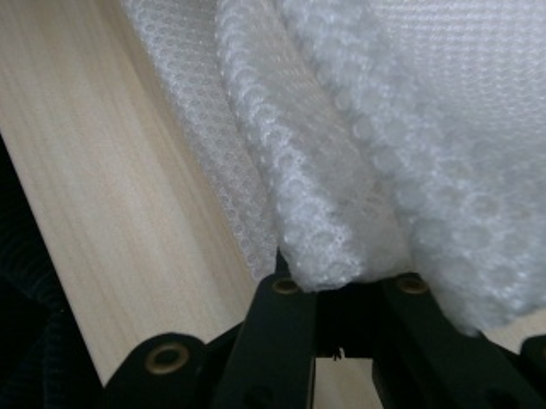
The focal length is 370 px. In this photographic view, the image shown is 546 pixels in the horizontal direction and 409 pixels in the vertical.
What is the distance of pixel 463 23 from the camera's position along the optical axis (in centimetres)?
11.2

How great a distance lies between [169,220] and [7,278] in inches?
2.20

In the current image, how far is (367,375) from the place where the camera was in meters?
0.11

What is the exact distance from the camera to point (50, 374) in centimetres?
11.6

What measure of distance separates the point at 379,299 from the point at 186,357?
0.04 meters

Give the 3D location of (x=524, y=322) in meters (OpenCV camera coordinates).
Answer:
(0.071, 0.033, 0.099)

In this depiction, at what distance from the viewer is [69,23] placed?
143mm

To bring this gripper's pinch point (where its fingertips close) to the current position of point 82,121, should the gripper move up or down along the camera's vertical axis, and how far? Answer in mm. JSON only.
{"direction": "up", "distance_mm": 38}

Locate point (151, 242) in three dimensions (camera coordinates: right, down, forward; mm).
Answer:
(-39, 13, 123)

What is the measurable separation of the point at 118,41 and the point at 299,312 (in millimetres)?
127

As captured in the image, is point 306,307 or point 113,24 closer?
point 306,307

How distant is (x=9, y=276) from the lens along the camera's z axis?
0.12 m

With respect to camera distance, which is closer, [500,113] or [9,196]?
[500,113]

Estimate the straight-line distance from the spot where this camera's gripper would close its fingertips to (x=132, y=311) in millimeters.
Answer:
65

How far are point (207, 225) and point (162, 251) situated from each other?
0.053ft

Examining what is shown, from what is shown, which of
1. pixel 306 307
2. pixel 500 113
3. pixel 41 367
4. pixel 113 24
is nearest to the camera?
pixel 306 307

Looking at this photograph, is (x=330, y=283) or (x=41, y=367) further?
(x=41, y=367)

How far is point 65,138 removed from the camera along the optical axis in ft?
0.44

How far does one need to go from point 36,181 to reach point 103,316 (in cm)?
5.2

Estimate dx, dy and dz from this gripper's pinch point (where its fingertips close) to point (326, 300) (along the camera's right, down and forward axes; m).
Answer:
(-0.005, 0.010, -0.040)

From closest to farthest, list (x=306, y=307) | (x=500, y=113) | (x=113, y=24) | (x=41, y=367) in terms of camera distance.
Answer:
(x=306, y=307), (x=500, y=113), (x=41, y=367), (x=113, y=24)

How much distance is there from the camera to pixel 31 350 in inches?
4.93

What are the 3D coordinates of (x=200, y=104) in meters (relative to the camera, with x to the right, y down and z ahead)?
(-0.021, -0.029, 0.110)

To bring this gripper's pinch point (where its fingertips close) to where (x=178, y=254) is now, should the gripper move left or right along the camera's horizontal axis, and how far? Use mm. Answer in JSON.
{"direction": "left", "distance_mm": 46}

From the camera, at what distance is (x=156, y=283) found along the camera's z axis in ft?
0.39

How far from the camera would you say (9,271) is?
12.5 centimetres

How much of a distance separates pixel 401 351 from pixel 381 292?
0.01 m
